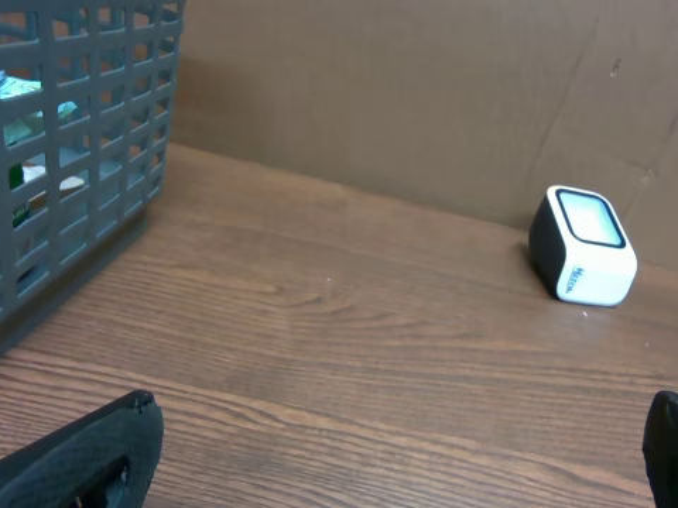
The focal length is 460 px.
Suppose the grey basket located at column 92, row 47 gets bumped leftward in the photo. Does that move it toward the centre?
A: yes
B: no
=> B
Taking min over x of the image's centre point and the grey basket located at column 92, row 47, which would be picked, the object or the centre?
A: the object
B: the centre
=> A
